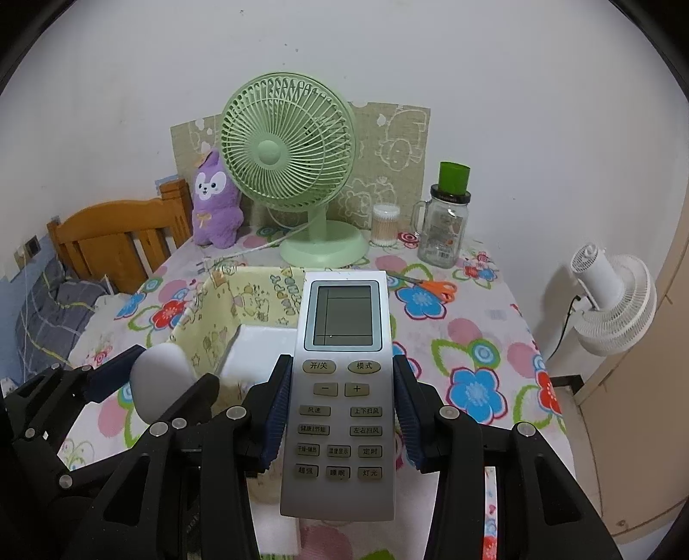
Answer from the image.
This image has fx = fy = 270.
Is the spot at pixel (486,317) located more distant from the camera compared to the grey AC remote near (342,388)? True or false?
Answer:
True
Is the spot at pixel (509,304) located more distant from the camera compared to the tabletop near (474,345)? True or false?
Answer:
True
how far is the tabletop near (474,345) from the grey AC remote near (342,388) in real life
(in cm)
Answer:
28.4 centimetres
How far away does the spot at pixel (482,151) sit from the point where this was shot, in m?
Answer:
0.443 metres
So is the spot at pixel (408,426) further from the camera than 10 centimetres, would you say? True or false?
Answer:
False
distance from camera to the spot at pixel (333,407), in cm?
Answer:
9.9 centimetres
